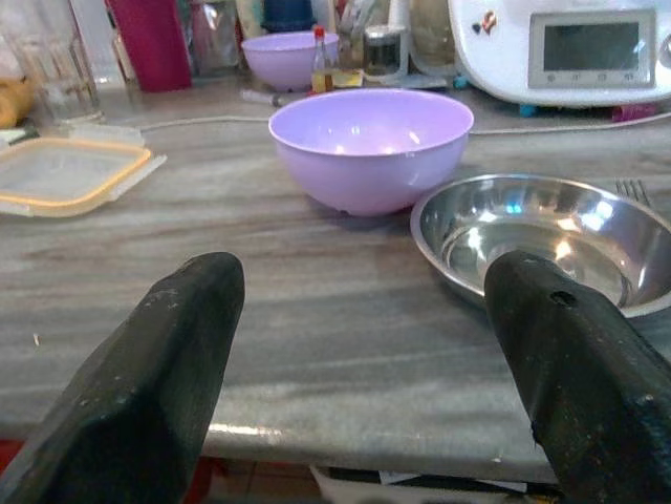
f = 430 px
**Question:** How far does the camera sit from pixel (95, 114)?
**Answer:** 0.511 m

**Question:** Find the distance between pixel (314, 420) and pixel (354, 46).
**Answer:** 0.589 m

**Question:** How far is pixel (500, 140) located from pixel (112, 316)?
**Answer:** 0.362 m

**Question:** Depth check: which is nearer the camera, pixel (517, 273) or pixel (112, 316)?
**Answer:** pixel (517, 273)

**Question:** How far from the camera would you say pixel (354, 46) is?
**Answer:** 0.627 m

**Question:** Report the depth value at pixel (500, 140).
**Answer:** 0.410 m

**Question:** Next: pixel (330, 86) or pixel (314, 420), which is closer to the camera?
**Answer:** pixel (314, 420)

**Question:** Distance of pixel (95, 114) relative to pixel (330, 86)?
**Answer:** 0.287 m

